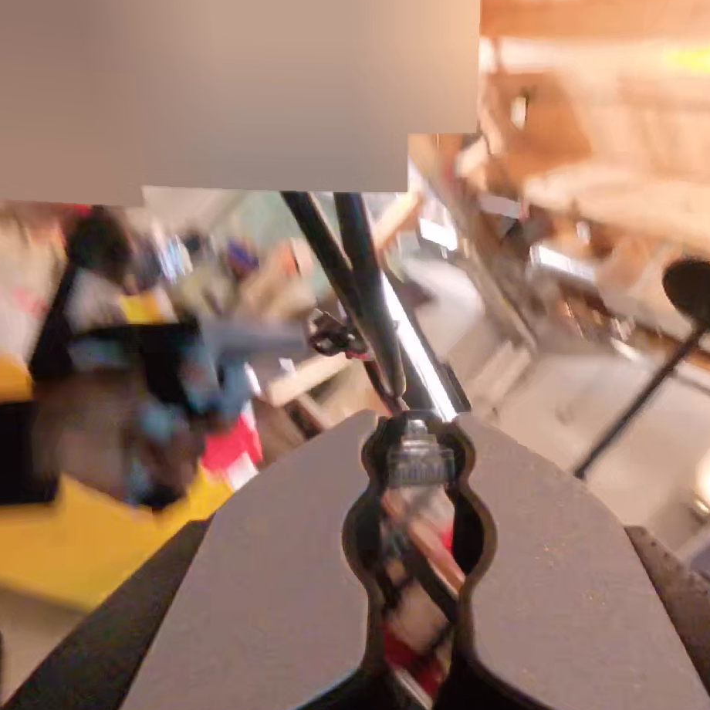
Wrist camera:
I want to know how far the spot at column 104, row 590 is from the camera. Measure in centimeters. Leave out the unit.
53.5
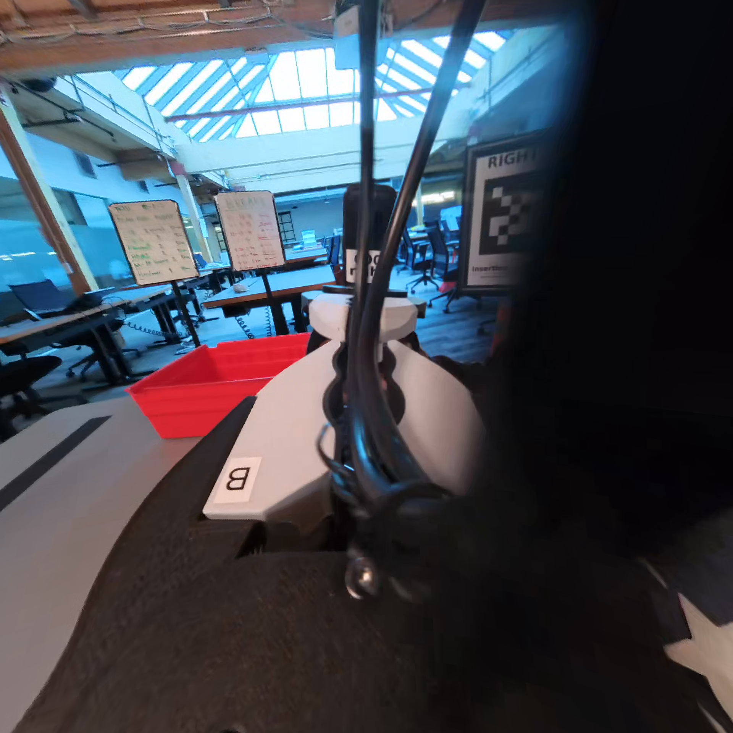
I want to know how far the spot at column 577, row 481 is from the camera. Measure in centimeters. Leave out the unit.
6.8
